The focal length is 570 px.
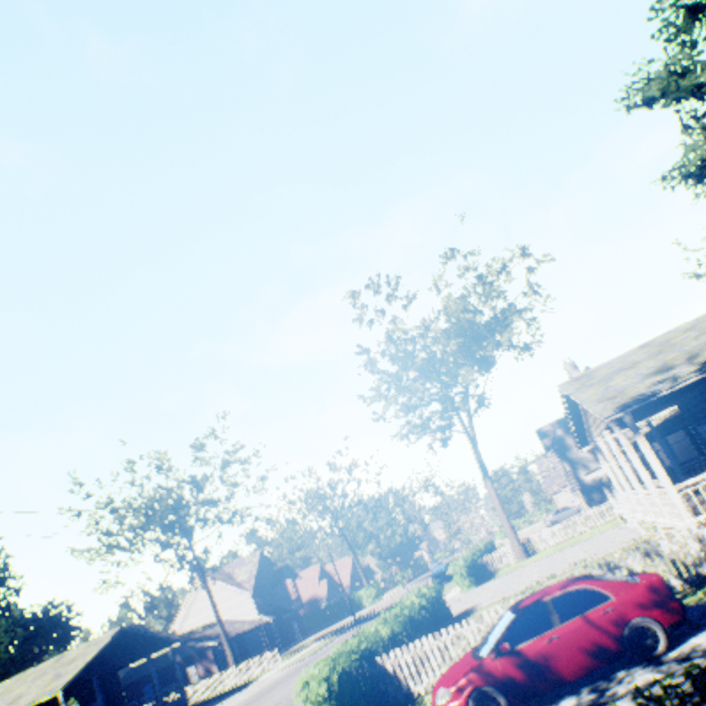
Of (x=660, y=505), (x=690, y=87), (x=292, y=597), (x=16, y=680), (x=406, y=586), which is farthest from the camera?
(x=406, y=586)

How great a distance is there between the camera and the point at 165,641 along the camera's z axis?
3912 centimetres

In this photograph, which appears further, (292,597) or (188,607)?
(292,597)

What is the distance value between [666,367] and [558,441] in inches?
1217

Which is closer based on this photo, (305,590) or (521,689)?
(521,689)

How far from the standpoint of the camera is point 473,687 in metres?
9.62

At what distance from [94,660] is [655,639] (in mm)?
34306

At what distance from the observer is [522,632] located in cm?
992

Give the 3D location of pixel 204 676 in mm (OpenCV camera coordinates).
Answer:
(-13588, 29913, 50423)

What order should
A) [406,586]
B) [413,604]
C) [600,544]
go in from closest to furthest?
[413,604] → [600,544] → [406,586]

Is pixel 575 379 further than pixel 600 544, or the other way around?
pixel 600 544

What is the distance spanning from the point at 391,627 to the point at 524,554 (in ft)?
77.3

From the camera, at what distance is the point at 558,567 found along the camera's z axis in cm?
2668

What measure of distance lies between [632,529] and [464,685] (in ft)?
73.0

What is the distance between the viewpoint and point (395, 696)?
554 inches

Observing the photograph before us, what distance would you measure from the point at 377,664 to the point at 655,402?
39.8ft

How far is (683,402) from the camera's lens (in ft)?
75.2

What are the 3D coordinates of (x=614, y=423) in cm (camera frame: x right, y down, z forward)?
(856, 237, 1815)

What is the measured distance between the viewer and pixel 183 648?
51.7 meters

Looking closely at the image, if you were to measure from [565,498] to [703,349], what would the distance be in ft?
192

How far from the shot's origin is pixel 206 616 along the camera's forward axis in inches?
2451

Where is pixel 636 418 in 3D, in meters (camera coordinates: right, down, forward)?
(11.19, 2.66, 21.94)

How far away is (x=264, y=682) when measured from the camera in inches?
1353
